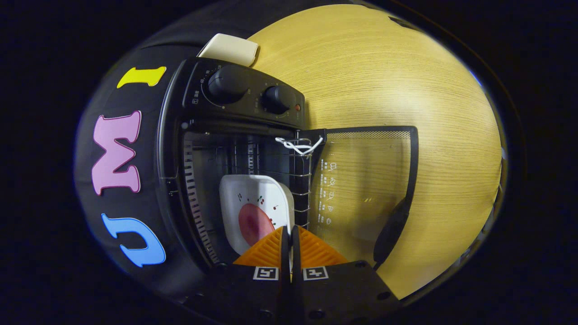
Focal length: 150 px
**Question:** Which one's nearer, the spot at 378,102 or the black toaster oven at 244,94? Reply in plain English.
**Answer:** In the depth comparison of the spot at 378,102 and the black toaster oven at 244,94, the closer one is the black toaster oven at 244,94.

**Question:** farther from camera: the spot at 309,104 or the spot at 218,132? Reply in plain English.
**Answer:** Seen from the camera, of the spot at 309,104 and the spot at 218,132 the further one is the spot at 309,104.

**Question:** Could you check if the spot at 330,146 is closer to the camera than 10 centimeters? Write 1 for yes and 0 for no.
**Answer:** 0

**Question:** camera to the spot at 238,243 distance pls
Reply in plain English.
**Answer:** The spot at 238,243 appears at a camera distance of 21.9 centimeters.

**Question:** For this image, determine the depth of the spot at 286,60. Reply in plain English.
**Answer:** From where the picture was taken, the spot at 286,60 is about 21.8 centimeters away.

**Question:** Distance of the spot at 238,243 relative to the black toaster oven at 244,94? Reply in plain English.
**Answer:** The direct distance between the black toaster oven at 244,94 and the spot at 238,243 works out to 25.9 centimeters.

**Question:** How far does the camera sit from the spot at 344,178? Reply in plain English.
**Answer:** The distance between the camera and the spot at 344,178 comes out to 19.6 centimeters.

